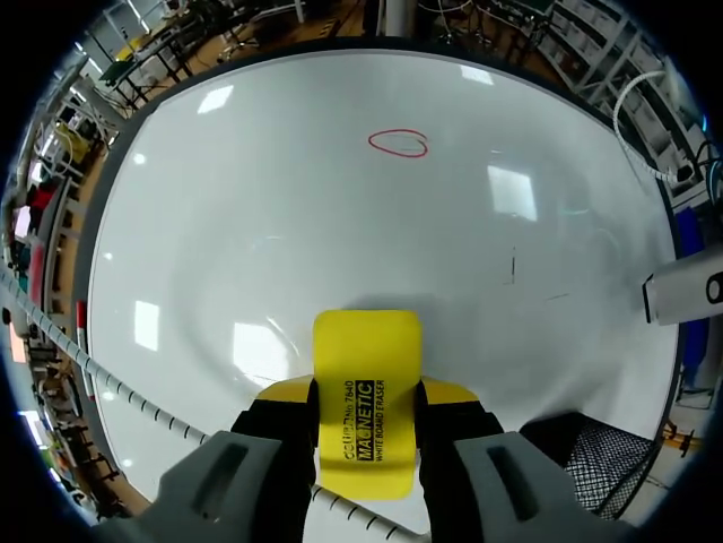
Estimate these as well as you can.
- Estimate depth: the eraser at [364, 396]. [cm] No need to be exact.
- I'd say 9 cm.
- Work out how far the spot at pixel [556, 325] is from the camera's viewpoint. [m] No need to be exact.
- Roughly 0.12 m from the viewpoint.
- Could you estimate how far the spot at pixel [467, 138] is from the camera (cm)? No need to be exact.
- Its depth is about 15 cm.
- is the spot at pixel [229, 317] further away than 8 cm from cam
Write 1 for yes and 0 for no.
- 1
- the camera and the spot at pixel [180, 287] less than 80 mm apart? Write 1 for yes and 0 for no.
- 0
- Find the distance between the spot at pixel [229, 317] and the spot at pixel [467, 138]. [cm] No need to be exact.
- ~21 cm
